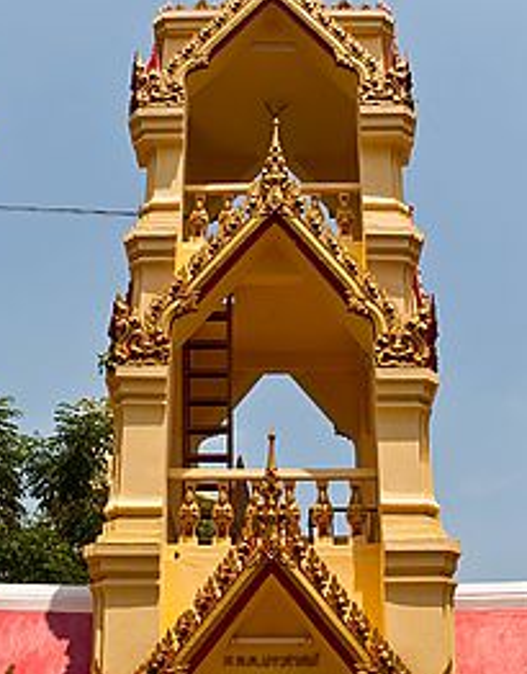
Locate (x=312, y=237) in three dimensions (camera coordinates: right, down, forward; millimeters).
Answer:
(516, -1031, 13944)

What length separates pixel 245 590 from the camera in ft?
40.8

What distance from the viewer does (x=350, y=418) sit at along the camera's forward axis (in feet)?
58.3

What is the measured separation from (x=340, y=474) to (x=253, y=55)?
516 cm

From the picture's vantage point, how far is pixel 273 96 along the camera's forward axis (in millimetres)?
16308

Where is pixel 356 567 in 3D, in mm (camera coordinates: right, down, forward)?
(927, 2305, 13214)

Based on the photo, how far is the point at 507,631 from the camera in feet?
45.3

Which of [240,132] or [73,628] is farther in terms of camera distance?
[240,132]

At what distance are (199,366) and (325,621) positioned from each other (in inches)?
199

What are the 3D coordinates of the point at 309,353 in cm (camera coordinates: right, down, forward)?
(61, 22, 1750)

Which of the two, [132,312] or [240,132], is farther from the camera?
[240,132]

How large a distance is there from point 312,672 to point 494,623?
2.38 metres

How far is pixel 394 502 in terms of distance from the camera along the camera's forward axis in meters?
13.0

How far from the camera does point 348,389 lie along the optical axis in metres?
17.8

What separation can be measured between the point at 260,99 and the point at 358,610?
22.4ft

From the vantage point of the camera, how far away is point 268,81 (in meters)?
16.0

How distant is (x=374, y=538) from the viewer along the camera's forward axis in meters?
13.3

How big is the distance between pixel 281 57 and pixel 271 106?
0.95 meters

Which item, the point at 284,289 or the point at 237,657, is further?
the point at 284,289

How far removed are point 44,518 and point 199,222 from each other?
2162cm

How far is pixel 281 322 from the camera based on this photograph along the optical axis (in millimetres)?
16586
